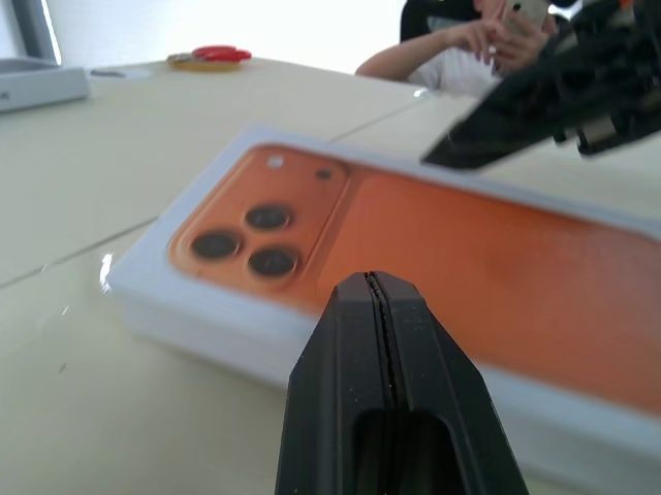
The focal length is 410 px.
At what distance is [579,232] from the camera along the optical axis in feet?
0.49

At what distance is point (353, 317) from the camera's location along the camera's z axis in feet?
0.23

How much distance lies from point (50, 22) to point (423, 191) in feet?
2.94

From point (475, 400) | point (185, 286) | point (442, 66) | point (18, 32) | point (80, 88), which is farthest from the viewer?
point (442, 66)

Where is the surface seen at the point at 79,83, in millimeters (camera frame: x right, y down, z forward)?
(-258, -170, 414)

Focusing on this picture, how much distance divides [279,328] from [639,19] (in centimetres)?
16.8

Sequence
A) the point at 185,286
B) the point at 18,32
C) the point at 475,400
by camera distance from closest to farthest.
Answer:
the point at 475,400
the point at 185,286
the point at 18,32

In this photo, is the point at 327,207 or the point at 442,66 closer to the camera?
the point at 327,207

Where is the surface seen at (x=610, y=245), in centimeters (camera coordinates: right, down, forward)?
(10.3, -0.1, 14.7)

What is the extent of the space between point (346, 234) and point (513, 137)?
0.08m

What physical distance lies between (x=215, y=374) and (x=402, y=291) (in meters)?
0.08

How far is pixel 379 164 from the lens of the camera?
0.544 ft

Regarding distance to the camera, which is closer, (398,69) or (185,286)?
(185,286)

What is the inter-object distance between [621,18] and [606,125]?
0.133 ft

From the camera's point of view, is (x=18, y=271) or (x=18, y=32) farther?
(x=18, y=32)

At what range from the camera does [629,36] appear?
14.6 centimetres

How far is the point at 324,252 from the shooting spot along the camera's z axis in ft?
0.42

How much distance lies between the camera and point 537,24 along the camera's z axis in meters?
0.77

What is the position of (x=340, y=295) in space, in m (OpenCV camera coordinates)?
(0.002, 0.009, 0.077)

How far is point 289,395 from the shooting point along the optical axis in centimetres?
6.3

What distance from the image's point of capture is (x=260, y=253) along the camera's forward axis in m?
0.12

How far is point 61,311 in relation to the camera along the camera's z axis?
0.15 metres

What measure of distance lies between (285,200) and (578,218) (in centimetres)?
11.1
